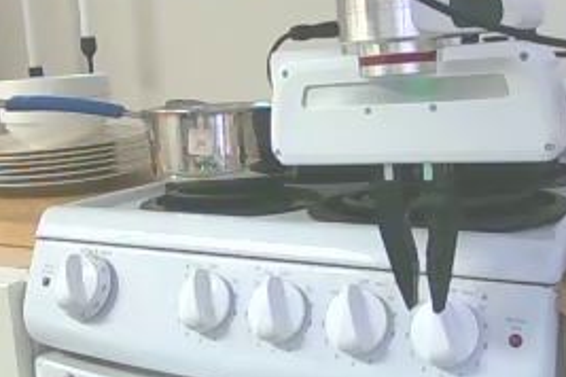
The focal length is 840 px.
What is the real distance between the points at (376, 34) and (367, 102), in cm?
5.4
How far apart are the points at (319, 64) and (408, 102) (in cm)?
6.8
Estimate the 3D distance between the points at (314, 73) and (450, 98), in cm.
9.6
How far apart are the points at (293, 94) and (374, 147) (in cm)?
6.9
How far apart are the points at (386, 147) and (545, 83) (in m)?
0.110
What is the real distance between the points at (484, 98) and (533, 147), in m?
0.041
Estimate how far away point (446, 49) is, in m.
0.507
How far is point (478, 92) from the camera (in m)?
0.513
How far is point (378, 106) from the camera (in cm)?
54.5
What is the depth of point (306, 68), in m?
0.567
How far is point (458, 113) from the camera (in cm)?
51.8
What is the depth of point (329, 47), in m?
0.573
